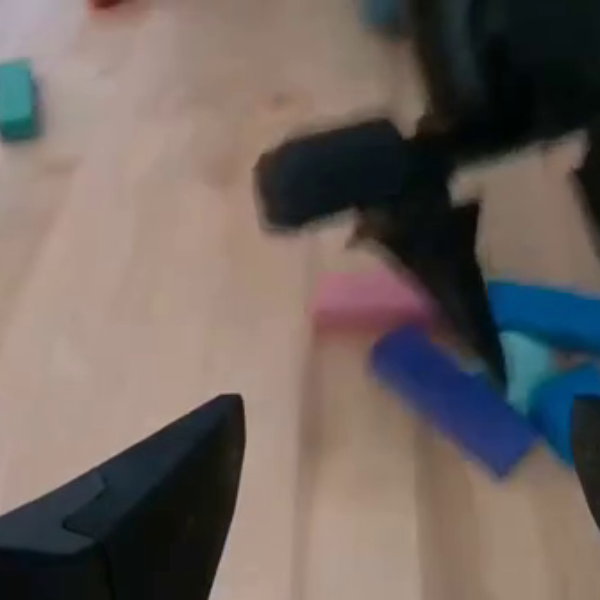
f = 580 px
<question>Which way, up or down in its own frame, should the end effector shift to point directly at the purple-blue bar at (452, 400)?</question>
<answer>Down</answer>
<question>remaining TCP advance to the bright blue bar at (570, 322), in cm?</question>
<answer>15.5 cm</answer>
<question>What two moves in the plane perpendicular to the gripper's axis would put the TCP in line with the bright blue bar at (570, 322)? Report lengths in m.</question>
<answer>Right: 0.091 m and down: 0.033 m</answer>
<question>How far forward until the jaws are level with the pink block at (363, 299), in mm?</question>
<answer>168 mm</answer>
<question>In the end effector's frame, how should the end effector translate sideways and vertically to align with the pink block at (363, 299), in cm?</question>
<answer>Left: 0.4 cm and down: 2.6 cm</answer>
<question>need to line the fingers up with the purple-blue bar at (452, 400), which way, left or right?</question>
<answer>Right</answer>
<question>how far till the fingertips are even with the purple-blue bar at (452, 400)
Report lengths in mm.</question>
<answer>120 mm</answer>
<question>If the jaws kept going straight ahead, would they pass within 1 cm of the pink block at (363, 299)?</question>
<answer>No</answer>
